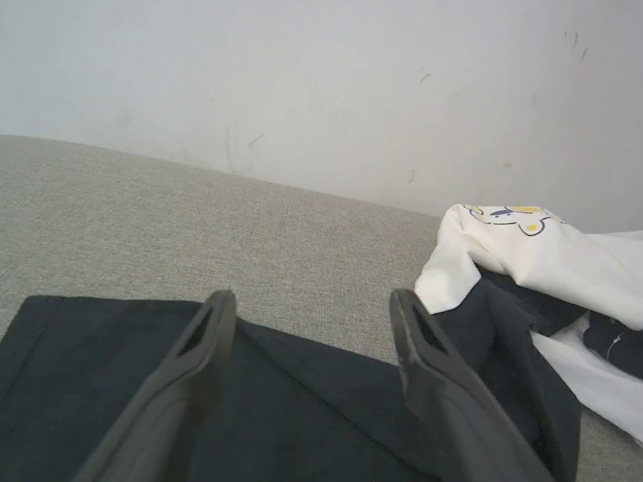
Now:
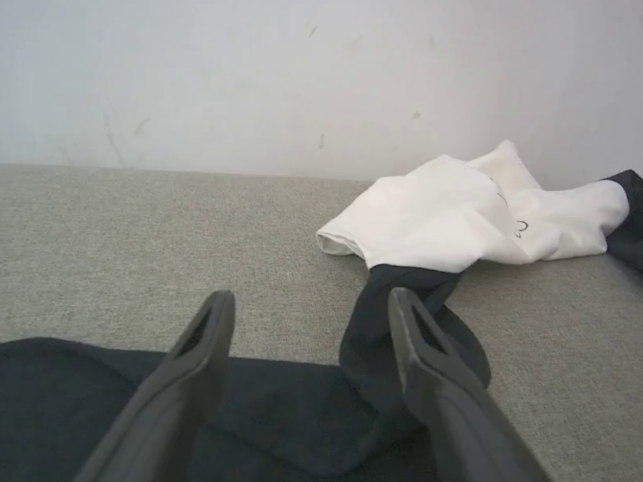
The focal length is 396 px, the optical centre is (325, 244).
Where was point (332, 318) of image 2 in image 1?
hidden
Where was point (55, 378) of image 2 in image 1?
hidden
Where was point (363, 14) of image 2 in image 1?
[472, 68]
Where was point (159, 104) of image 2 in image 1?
[274, 124]
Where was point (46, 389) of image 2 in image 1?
hidden
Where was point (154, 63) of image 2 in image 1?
[278, 89]
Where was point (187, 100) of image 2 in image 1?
[299, 124]
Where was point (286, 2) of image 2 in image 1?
[404, 49]
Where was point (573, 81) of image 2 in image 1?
out of view
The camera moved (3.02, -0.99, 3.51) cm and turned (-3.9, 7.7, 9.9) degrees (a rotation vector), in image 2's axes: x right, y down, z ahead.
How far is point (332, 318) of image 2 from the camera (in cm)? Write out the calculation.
Same point in image 1: hidden, so can't triangulate
Depth by eye: about 22.1 cm
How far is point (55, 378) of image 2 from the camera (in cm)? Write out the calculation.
Same point in image 1: hidden, so can't triangulate
Depth by eye: about 16.4 cm
